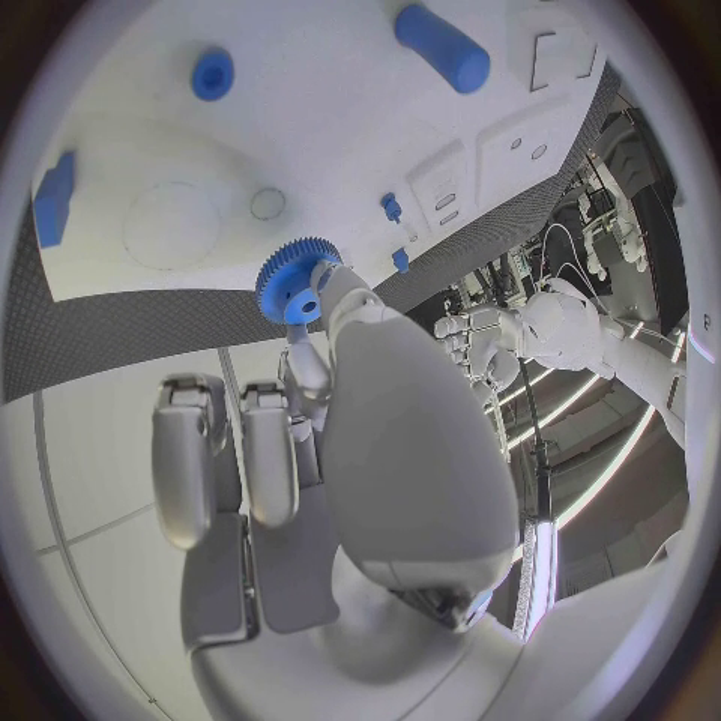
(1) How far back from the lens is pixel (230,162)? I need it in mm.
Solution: Depth: 75mm.
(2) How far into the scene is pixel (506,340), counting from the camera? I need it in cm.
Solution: Pixel (506,340) sits about 25.1cm away.
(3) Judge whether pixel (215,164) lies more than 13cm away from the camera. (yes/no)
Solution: no
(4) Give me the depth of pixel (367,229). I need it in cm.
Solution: It's roughly 19.1cm from the lens.
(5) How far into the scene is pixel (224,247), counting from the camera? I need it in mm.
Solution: About 125mm.
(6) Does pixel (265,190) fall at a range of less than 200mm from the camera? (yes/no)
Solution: yes
